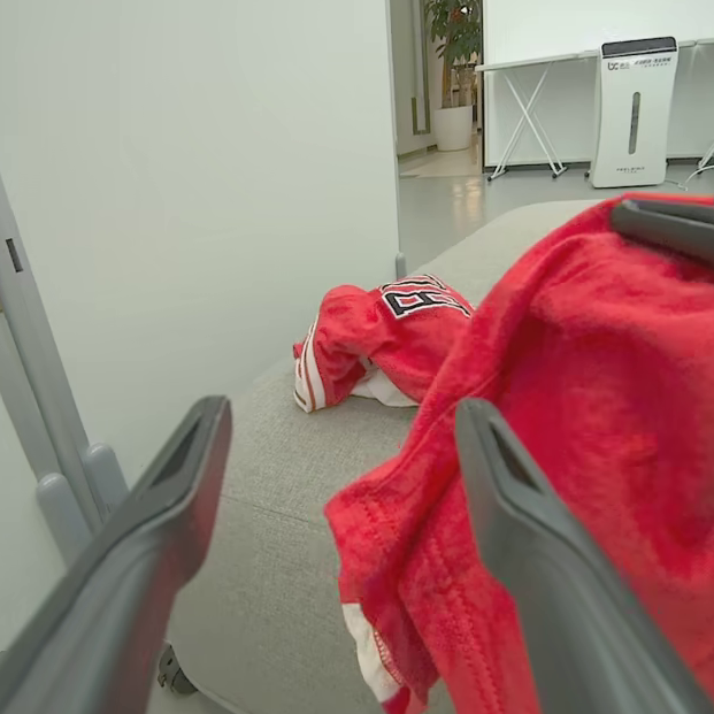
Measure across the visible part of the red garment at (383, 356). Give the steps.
Actual span ≈ 9.0 cm
Endpoints: (379, 287), (387, 402)
Span in the image = √((387 - 379)² + (402 - 287)²) = 115 px
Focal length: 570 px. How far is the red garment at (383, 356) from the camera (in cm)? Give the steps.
Depth = focal length × actual span / span in the image = 570 × 9.0 / 115 = 44.6 cm
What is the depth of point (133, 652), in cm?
6.6
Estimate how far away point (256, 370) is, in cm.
95.4
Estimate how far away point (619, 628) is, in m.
0.064
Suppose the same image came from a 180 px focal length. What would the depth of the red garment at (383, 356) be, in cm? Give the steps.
Depth = focal length × actual span / span in the image = 180 × 9.0 / 115 = 14.1 cm
